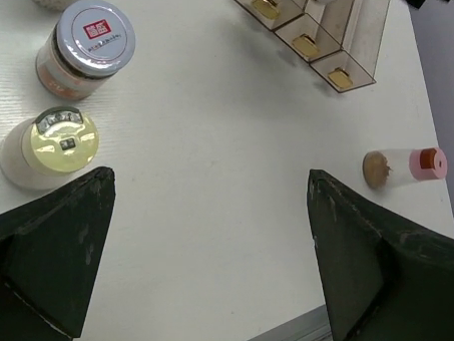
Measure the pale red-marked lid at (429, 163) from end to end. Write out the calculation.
Physical span ≈ 5.0 cm
Edge pixels: (410, 166), (446, 162)
Span in pixels = √((446 - 410)² + (166 - 162)²) = 36 px
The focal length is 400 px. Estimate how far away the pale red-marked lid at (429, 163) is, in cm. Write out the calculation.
Distance = focal length × physical span / span in pixels = 400 × 5.0 / 36 = 55.6 cm
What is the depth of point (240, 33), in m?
0.53
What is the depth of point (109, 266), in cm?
37.9
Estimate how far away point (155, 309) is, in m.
0.40
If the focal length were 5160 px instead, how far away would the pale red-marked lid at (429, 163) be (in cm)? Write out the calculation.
Distance = focal length × physical span / span in pixels = 5160 × 5.0 / 36 = 716.7 cm
